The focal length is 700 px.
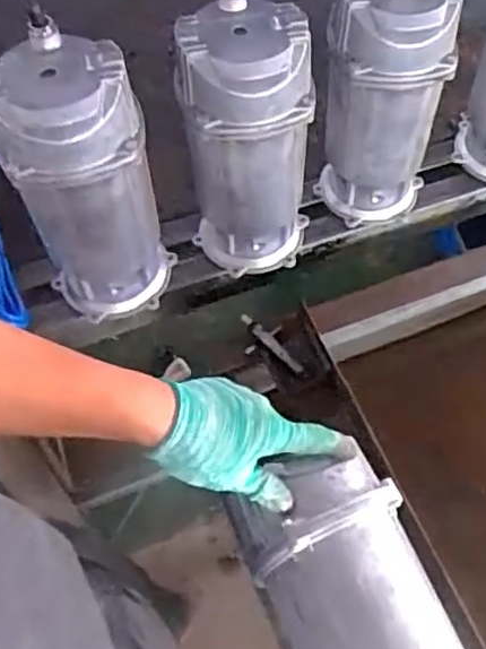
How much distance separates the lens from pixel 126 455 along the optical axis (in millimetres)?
1319

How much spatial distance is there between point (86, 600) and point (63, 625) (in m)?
0.031

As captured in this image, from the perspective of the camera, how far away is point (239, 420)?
1.825 ft

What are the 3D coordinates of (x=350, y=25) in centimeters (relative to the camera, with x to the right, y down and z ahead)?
(10.7, -29.7, 67.5)

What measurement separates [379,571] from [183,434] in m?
0.191

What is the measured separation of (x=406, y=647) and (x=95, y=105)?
492 mm

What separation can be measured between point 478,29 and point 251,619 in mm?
1148

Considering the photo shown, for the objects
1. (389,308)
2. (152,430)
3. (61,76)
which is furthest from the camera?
(389,308)

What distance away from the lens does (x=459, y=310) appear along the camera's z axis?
2.961 ft

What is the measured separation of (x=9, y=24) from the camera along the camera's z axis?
4.522ft

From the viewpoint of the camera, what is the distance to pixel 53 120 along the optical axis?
0.585m

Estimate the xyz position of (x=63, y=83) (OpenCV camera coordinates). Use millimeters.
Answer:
(-146, -197, 575)

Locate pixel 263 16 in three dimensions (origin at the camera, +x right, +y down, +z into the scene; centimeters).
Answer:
(1.9, -29.0, 64.4)

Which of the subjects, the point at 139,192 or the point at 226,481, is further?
the point at 139,192

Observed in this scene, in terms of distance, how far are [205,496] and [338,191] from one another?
84.8cm

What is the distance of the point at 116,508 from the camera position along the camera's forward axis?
52.44 inches

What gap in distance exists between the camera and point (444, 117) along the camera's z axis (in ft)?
3.129

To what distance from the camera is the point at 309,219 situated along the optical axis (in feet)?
2.899

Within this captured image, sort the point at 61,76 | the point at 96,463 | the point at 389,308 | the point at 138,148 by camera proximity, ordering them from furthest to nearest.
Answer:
the point at 96,463
the point at 389,308
the point at 138,148
the point at 61,76

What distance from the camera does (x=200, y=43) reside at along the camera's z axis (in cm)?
61.0

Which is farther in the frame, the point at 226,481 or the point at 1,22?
the point at 1,22

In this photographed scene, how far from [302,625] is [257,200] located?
1.382 feet

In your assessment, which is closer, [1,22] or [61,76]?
[61,76]
